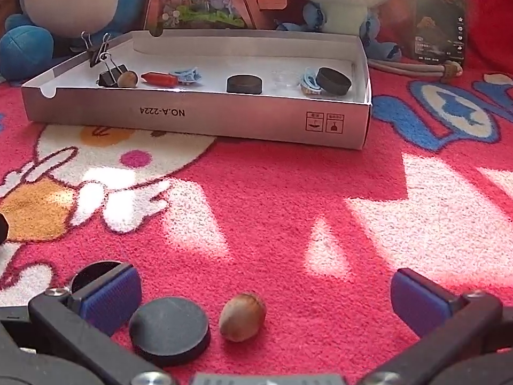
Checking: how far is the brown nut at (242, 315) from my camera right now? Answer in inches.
Maybe 5.8 in.
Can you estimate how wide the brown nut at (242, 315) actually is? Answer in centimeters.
My estimate is 1.7 cm.
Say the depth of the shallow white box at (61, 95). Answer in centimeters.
30.0 cm or so.
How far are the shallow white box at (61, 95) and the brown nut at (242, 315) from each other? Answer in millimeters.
The distance is about 254 mm.
